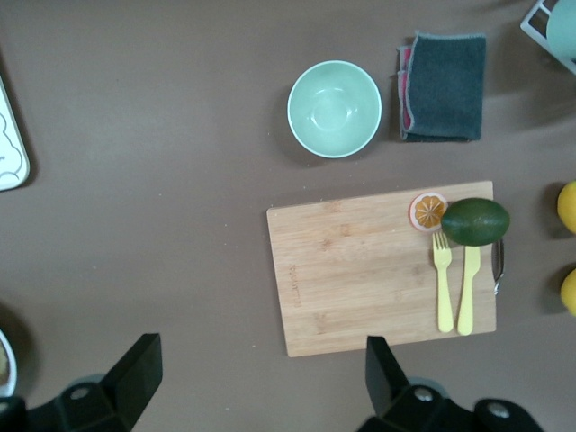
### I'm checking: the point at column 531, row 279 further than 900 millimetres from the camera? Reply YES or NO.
NO

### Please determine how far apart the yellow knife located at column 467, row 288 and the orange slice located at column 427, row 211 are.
around 135 millimetres

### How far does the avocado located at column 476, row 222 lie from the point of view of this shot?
around 447 millimetres

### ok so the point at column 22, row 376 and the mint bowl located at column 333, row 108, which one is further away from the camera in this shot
the point at column 22, row 376

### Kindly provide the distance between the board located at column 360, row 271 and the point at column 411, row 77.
around 279 millimetres

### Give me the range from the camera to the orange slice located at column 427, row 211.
around 497 millimetres

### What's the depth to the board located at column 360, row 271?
around 518 millimetres

